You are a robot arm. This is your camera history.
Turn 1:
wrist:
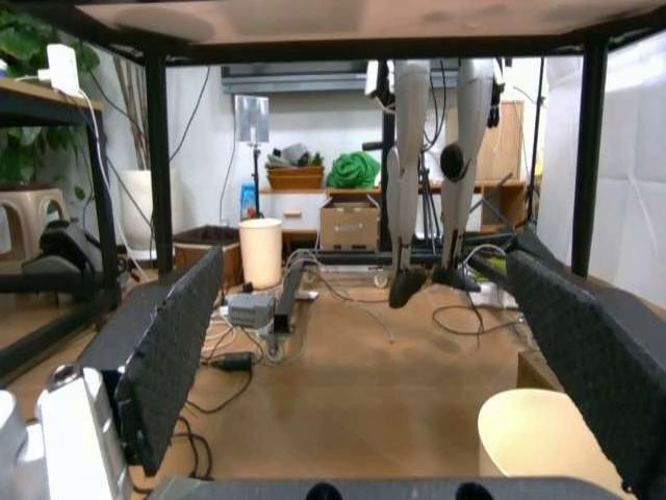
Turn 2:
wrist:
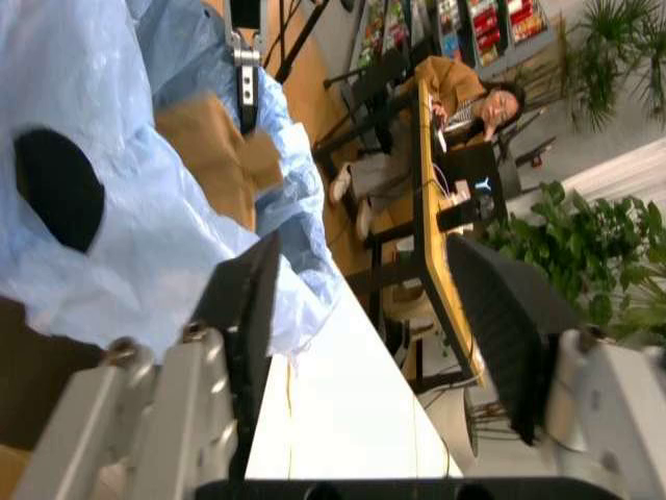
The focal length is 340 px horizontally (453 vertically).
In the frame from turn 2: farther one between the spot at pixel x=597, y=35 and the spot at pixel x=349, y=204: The spot at pixel x=597, y=35.
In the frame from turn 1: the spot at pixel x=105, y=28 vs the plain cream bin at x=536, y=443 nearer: The plain cream bin at x=536, y=443.
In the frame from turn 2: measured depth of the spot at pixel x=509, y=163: 3.0 metres.
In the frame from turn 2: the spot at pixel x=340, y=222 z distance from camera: 2.3 metres.
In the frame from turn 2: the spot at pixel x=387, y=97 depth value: 2.1 metres.
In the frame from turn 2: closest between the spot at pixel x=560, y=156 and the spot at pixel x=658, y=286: The spot at pixel x=658, y=286.
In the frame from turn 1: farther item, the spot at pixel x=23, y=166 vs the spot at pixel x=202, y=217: The spot at pixel x=202, y=217.
